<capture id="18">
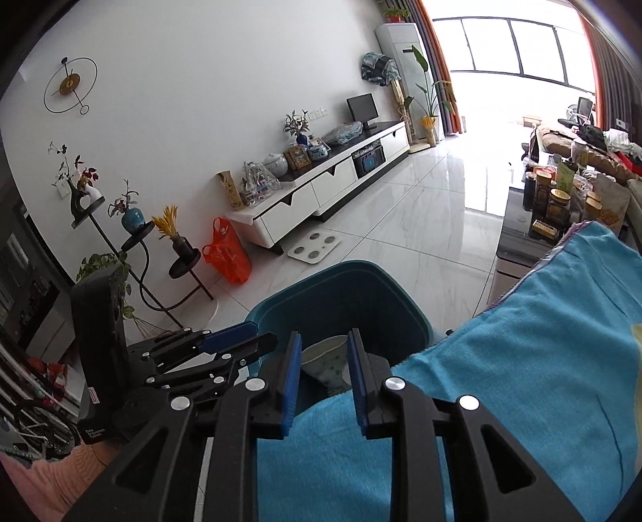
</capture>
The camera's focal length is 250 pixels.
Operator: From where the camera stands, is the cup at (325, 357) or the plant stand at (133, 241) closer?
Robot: the cup
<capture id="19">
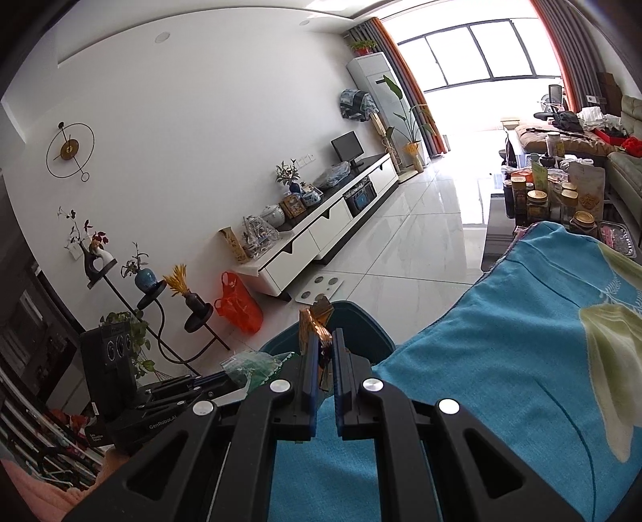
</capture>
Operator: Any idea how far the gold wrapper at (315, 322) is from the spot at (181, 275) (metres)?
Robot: 1.51 metres
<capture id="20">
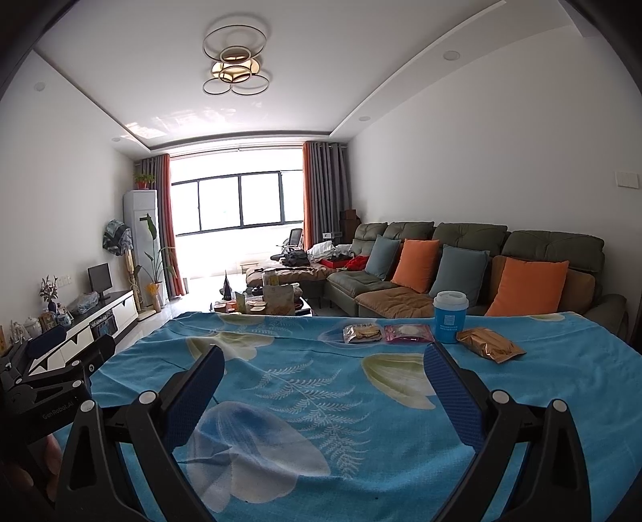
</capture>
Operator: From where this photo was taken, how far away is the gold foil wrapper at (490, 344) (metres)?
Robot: 0.29 metres
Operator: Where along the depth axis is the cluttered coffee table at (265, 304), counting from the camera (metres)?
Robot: 1.21 metres
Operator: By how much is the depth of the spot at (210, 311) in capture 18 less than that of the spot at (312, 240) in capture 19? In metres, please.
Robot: 0.34 metres
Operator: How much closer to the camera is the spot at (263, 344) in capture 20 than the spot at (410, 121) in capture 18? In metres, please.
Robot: 2.07 metres
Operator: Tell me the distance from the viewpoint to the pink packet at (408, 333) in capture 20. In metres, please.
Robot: 0.39 metres
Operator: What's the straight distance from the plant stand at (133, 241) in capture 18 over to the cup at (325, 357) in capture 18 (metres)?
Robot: 1.25 metres
